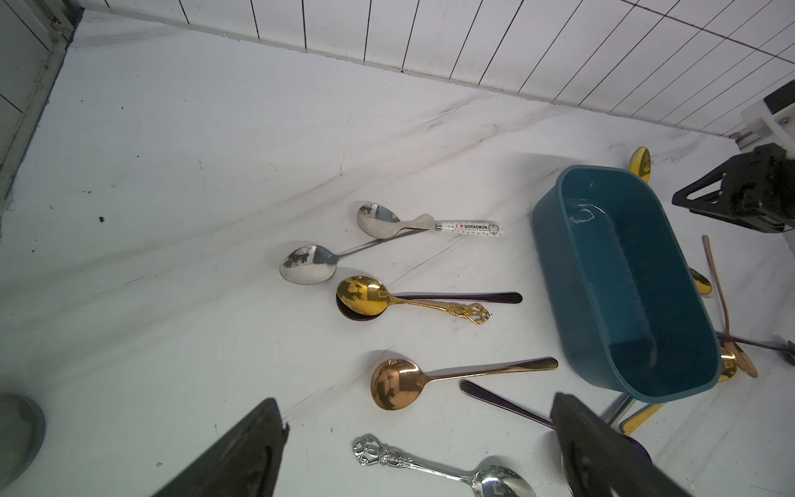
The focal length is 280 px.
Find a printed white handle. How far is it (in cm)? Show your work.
Position in the image: (487, 228)
Opposite edges: (435, 224), (502, 229)
Size in the image = √((502 − 435)² + (229 − 224)²) = 67 px
Physical size ≈ 8.3 cm
Depth = focal length × physical size / size in the image = 280 × 8.3 / 67 = 34.7 cm
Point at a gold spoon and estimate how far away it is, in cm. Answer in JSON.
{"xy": [398, 382], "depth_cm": 24.8}
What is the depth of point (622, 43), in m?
0.41
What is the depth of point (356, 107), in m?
0.35
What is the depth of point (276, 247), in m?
0.27
